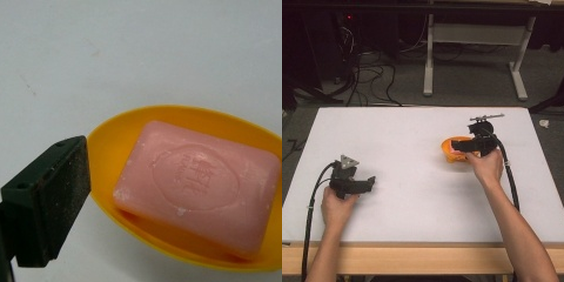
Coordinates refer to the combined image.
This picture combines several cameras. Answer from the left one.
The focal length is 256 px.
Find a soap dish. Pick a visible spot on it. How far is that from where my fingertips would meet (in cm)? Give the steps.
Where the fingertips would meet: at (188, 160), depth ~ 11.2 cm
Soap dish: at (108, 141), depth ~ 14.8 cm
Ahead = object depth - fingertip depth = 14.8 - 11.2 = 3.6 cm
Right of the fingertips ~ -4.4 cm
Down from the fingertips ~ -0.8 cm
Total distance = sqrt(ahead**2 + right**2 + down**2) = sqrt(3.6**2 + (-4.4)**2 + (-0.8)**2) = 5.7 cm
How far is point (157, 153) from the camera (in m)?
0.133
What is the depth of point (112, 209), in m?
0.127
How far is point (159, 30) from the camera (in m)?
0.254
